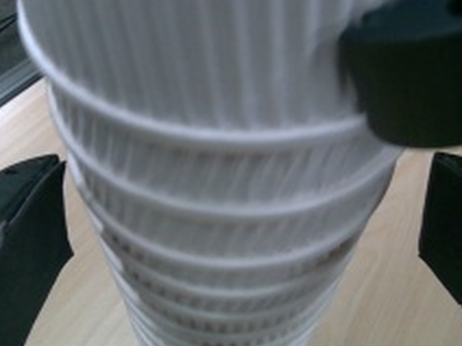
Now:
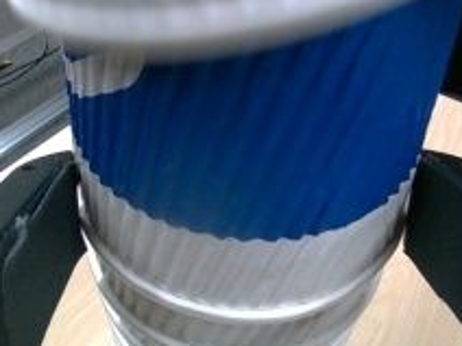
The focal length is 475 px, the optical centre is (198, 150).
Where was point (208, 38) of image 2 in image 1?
moved
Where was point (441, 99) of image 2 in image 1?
hidden
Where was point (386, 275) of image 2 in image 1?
[381, 210]
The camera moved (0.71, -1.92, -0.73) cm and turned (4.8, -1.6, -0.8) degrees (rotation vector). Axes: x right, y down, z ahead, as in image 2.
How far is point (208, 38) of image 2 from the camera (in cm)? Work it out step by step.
In image 1: it moved, so can't triangulate
Estimated depth ≈ 5.0 cm
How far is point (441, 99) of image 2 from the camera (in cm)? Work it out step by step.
In image 1: hidden, so can't triangulate
Estimated depth ≈ 56.4 cm
